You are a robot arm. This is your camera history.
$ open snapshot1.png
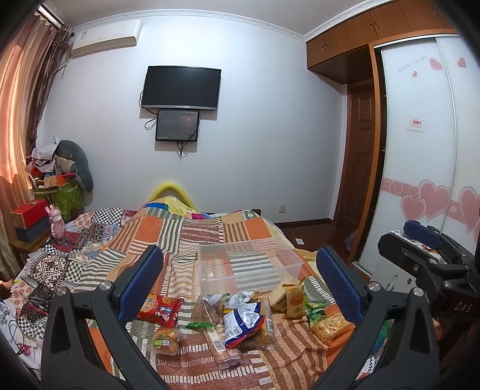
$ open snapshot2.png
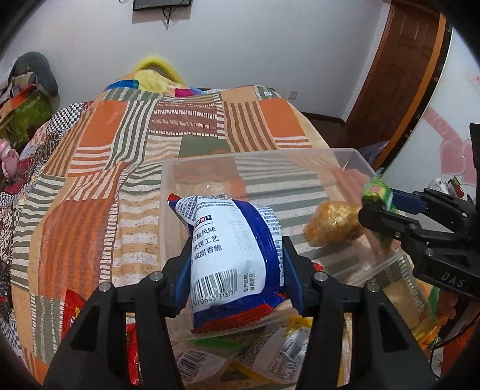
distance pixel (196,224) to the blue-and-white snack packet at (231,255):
30 mm
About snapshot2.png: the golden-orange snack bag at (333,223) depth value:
175 mm
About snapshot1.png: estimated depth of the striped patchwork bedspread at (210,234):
828 mm
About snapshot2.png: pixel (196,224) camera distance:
102 mm
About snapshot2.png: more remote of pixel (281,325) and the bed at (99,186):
the bed at (99,186)
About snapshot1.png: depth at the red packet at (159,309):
322 mm
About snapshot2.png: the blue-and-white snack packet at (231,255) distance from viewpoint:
85 mm
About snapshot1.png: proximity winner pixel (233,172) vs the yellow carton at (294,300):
the yellow carton at (294,300)
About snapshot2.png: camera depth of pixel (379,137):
1455 mm
